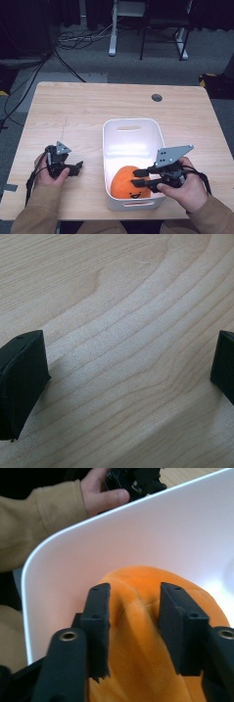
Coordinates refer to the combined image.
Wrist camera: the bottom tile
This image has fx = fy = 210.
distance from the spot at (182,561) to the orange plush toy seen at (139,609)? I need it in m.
Around 0.150 m

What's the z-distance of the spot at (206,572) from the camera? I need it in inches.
Around 10.7 in

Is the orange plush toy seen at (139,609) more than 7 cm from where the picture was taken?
Yes

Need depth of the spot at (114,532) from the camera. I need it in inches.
Around 6.7 in

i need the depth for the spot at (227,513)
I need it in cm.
Around 20.7 cm

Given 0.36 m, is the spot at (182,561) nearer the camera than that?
Yes

